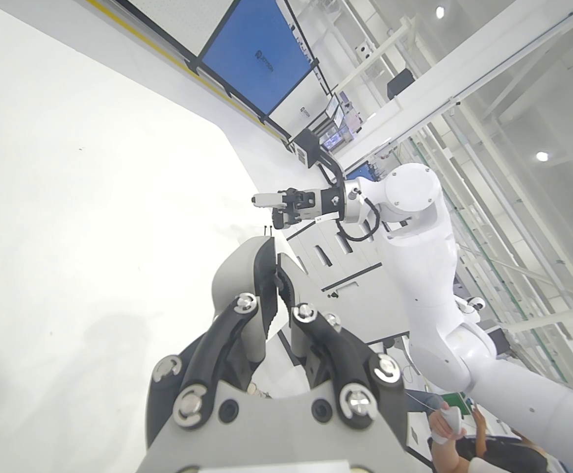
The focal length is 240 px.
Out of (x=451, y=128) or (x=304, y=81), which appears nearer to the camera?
(x=304, y=81)

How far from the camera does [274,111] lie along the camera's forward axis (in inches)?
124.92

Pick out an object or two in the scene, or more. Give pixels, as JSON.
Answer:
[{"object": "thin black zip tie", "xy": [270, 231]}]

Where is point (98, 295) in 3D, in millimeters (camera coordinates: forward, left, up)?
(213, 194, -61)

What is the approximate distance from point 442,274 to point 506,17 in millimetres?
2862

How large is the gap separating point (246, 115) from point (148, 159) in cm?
286.6

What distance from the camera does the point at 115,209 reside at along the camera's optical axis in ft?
0.909

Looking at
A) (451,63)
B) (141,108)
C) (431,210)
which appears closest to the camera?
(431,210)

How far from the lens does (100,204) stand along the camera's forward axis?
0.263 metres

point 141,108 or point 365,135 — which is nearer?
point 141,108

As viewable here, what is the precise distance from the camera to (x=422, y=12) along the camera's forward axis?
10.243ft

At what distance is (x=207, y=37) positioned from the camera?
6.398 ft

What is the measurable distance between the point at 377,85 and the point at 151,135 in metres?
4.423

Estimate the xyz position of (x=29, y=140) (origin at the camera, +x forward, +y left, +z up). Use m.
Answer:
(0.228, 0.287, 0.109)

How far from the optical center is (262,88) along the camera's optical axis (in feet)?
8.898

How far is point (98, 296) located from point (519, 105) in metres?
4.291

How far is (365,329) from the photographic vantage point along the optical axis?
3.554ft

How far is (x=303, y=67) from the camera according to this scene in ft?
9.016
